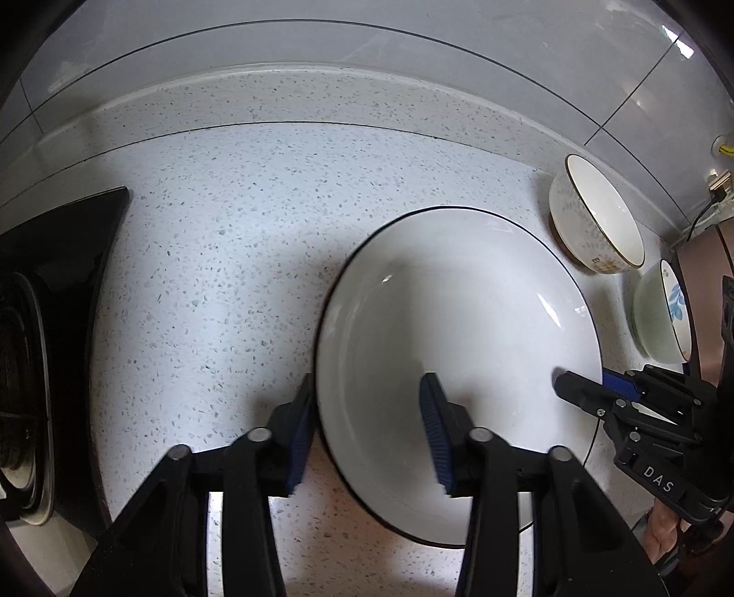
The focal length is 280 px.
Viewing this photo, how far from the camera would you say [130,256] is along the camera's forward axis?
12.9 centimetres

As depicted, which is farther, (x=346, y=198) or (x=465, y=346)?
(x=346, y=198)

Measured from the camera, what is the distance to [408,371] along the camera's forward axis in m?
0.140

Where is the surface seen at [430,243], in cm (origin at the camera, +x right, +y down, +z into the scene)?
(3.3, -3.5, 14.4)

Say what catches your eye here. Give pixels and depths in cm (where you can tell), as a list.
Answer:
- black stove [55, 276]
- cable [716, 188]
- gold-rimmed bowl [597, 221]
- tiled wall [367, 51]
- speckled counter [220, 257]: 14.5 cm
- white plate [459, 312]: 15.3 cm

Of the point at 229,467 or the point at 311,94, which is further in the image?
the point at 311,94

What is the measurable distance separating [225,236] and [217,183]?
0.151ft

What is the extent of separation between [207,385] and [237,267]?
67 mm

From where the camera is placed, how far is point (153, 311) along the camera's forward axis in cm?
12.6

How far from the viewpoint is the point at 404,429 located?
0.131 meters

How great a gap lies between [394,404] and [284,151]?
18.5 cm

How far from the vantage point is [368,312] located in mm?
137

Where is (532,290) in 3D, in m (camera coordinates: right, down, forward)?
(0.104, -0.012, 0.158)

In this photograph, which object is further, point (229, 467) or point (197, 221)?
point (197, 221)

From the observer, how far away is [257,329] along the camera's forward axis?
13.9 cm

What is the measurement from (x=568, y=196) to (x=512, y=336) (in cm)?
12.4

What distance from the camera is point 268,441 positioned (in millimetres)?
74

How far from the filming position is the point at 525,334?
0.519 ft
